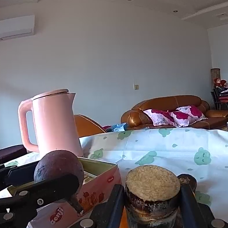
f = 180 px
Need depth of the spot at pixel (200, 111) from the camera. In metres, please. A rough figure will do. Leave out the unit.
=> 3.28
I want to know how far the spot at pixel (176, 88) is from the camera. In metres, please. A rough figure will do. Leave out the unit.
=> 3.61
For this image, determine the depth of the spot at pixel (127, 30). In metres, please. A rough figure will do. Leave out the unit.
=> 3.13
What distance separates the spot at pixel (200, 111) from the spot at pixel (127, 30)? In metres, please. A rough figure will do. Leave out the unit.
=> 2.16
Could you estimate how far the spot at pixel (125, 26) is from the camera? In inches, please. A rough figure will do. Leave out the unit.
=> 122
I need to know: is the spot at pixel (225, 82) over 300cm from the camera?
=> yep
